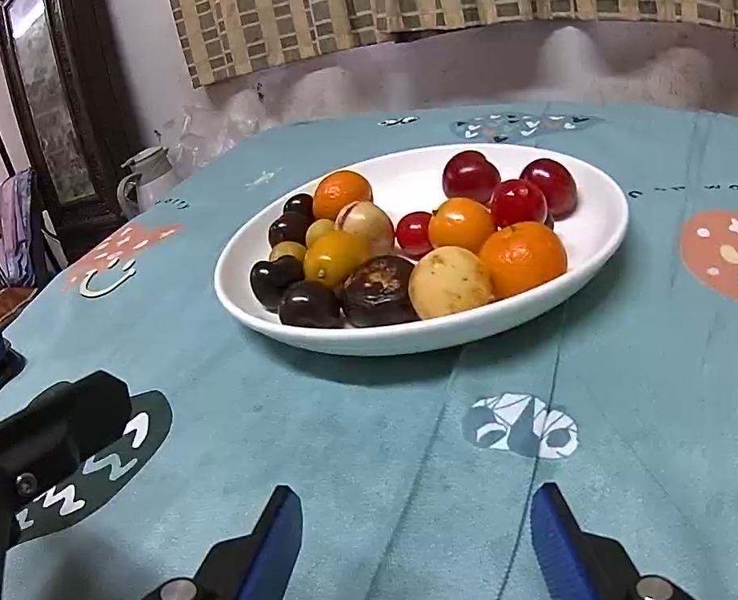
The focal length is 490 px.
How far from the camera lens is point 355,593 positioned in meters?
0.142

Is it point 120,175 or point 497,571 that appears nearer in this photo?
point 497,571

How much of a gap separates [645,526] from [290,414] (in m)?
0.160

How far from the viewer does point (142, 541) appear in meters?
0.180

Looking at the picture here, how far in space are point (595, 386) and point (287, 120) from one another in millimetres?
1284

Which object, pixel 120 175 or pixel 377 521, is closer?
pixel 377 521

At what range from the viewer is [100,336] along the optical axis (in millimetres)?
345

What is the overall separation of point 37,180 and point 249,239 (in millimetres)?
1839

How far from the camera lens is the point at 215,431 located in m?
0.227

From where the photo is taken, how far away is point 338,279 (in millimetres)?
265

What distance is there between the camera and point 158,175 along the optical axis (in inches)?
40.06

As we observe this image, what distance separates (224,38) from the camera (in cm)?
111.4

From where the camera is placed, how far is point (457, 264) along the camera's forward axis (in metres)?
0.210

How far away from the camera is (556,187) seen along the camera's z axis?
29.5 cm

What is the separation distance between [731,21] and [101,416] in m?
0.981

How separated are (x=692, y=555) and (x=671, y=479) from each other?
31 millimetres

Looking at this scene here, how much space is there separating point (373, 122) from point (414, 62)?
1.750 feet

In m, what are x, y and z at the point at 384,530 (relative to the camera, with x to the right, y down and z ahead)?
(0.004, 0.081, 0.160)

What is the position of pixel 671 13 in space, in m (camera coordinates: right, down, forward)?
(0.545, -0.578, 0.692)

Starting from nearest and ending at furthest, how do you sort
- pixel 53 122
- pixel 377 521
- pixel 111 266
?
1. pixel 377 521
2. pixel 111 266
3. pixel 53 122

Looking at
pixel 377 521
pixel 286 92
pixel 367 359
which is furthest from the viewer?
pixel 286 92

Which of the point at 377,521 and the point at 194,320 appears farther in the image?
the point at 194,320

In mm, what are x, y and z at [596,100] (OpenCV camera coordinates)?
(472, -447, 919)
